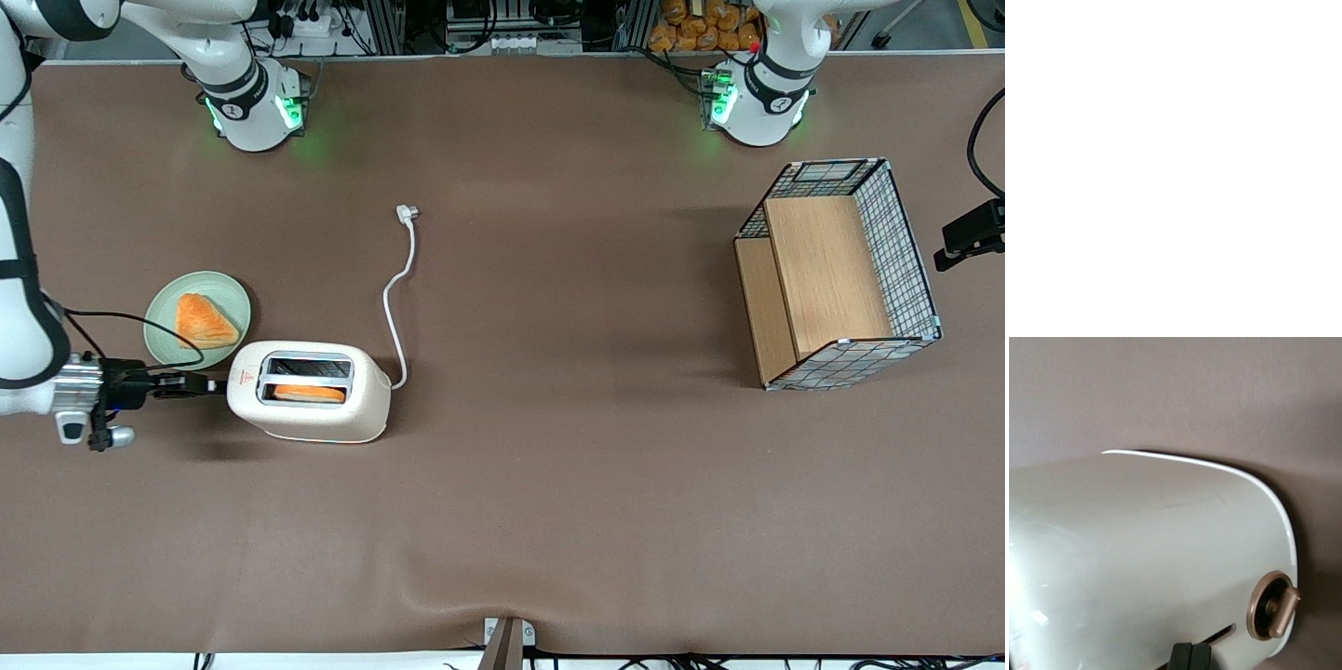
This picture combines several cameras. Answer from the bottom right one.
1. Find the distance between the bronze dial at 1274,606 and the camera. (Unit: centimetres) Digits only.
20
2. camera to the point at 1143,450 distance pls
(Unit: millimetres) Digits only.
339
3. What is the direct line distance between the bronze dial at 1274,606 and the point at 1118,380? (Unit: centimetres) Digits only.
24
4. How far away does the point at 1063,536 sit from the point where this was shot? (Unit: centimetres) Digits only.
16
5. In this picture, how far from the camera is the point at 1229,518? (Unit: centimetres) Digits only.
20
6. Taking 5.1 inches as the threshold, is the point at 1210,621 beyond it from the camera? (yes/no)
Yes
